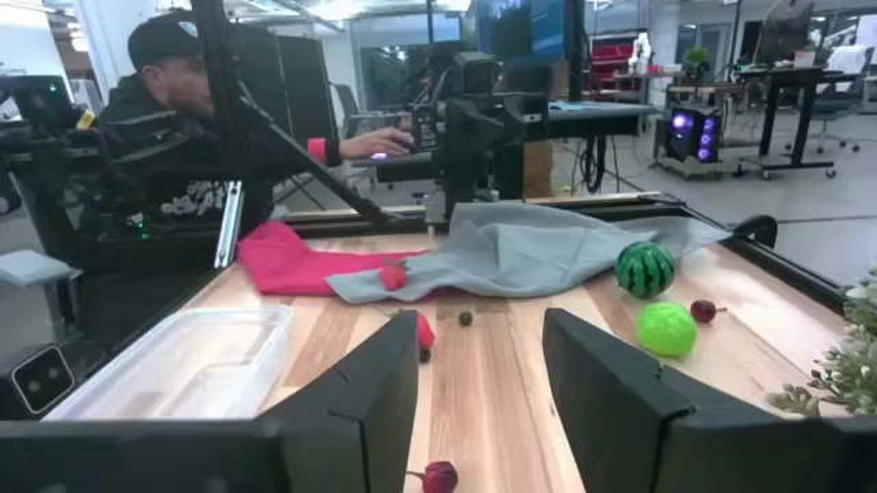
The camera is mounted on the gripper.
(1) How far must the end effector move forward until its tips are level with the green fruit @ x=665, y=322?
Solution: 24.3 centimeters.
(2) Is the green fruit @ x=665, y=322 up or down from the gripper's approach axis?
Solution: Down.
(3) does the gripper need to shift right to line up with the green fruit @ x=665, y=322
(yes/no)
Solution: Yes.
